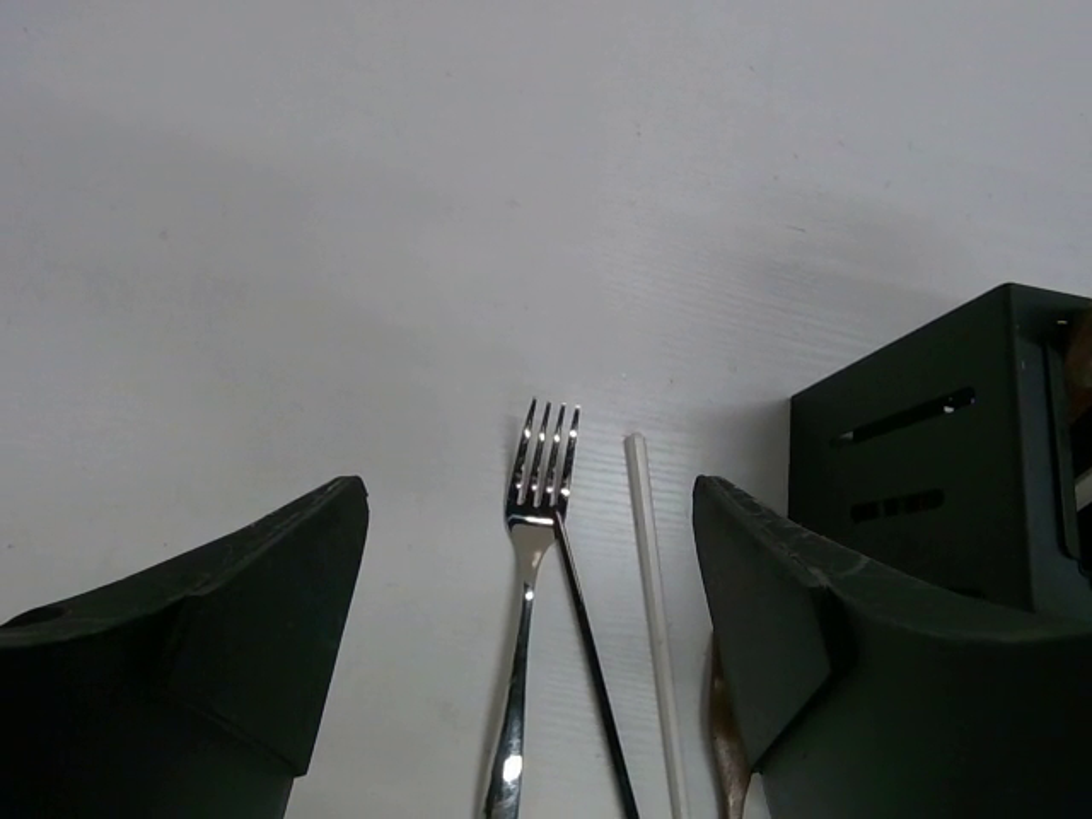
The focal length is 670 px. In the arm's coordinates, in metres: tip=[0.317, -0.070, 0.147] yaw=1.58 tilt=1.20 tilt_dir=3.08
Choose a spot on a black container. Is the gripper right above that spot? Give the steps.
Black container: pixel (956, 463)
Going straight down, the gripper lands at: (478, 554)
Offset right in the picture ~ 0.141 m
Offset up in the picture ~ 0.019 m
Picture right, in the arm's axes = (cos(yaw), sin(yaw)) = (cos(1.58), sin(1.58)) = (-0.009, 1.000)
Picture up, in the arm's axes = (-sin(yaw), cos(yaw)) = (-1.000, -0.009)
Move = offset right * picture right + offset up * picture up = 0.141 * (-0.009, 1.000) + 0.019 * (-1.000, -0.009) = (-0.020, 0.141) m
Target = tip + move = (0.317, -0.070) + (-0.020, 0.141) = (0.297, 0.071) m
Length of the move = sqrt((-0.020)**2 + 0.141**2) = 0.142 m
Lined up (within 0.02 m)? 0.142 >= 0.02, so no
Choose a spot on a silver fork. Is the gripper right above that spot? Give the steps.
Silver fork: pixel (531, 582)
Going straight down, the gripper lands at: (478, 554)
Offset right in the picture ~ 0.023 m
Offset up in the picture ~ -0.011 m
Picture right, in the arm's axes = (cos(yaw), sin(yaw)) = (cos(1.58), sin(1.58)) = (-0.009, 1.000)
Picture up, in the arm's axes = (-sin(yaw), cos(yaw)) = (-1.000, -0.009)
Move = offset right * picture right + offset up * picture up = 0.023 * (-0.009, 1.000) + (-0.011) * (-1.000, -0.009) = (0.011, 0.023) m
Target = tip + move = (0.317, -0.070) + (0.011, 0.023) = (0.328, -0.047) m
Length of the move = sqrt(0.011**2 + 0.023**2) = 0.025 m
Lined up (within 0.02 m)? 0.025 >= 0.02, so no
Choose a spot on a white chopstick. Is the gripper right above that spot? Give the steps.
White chopstick: pixel (652, 616)
Going straight down, the gripper lands at: (478, 554)
Offset right in the picture ~ 0.075 m
Offset up in the picture ~ -0.026 m
Picture right, in the arm's axes = (cos(yaw), sin(yaw)) = (cos(1.58), sin(1.58)) = (-0.009, 1.000)
Picture up, in the arm's axes = (-sin(yaw), cos(yaw)) = (-1.000, -0.009)
Move = offset right * picture right + offset up * picture up = 0.075 * (-0.009, 1.000) + (-0.026) * (-1.000, -0.009) = (0.025, 0.075) m
Target = tip + move = (0.317, -0.070) + (0.025, 0.075) = (0.342, 0.005) m
Length of the move = sqrt(0.025**2 + 0.075**2) = 0.079 m
Lined up (within 0.02 m)? 0.079 >= 0.02, so no
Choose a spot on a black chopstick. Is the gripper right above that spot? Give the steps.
Black chopstick: pixel (598, 685)
Going straight down, the gripper lands at: (478, 554)
Offset right in the picture ~ 0.051 m
Offset up in the picture ~ -0.052 m
Picture right, in the arm's axes = (cos(yaw), sin(yaw)) = (cos(1.58), sin(1.58)) = (-0.009, 1.000)
Picture up, in the arm's axes = (-sin(yaw), cos(yaw)) = (-1.000, -0.009)
Move = offset right * picture right + offset up * picture up = 0.051 * (-0.009, 1.000) + (-0.052) * (-1.000, -0.009) = (0.052, 0.051) m
Target = tip + move = (0.317, -0.070) + (0.052, 0.051) = (0.369, -0.019) m
Length of the move = sqrt(0.052**2 + 0.051**2) = 0.073 m
Lined up (within 0.02 m)? 0.073 >= 0.02, so no
